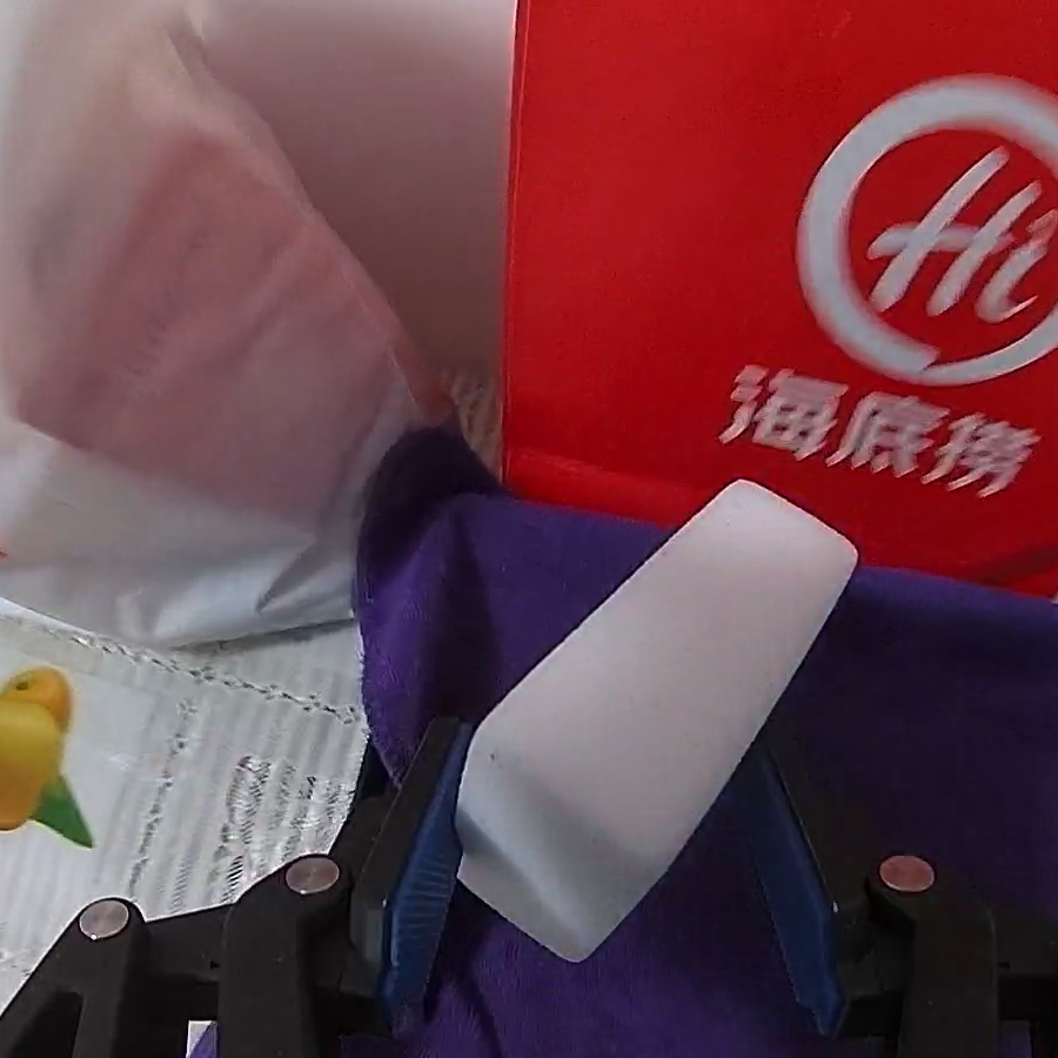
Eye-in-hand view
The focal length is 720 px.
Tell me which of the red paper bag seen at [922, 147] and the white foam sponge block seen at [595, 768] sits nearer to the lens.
the white foam sponge block
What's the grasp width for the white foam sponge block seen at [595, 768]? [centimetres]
3.2cm
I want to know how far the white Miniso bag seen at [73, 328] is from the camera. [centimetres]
10.6cm
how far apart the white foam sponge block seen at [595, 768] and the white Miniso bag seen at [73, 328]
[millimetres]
125mm
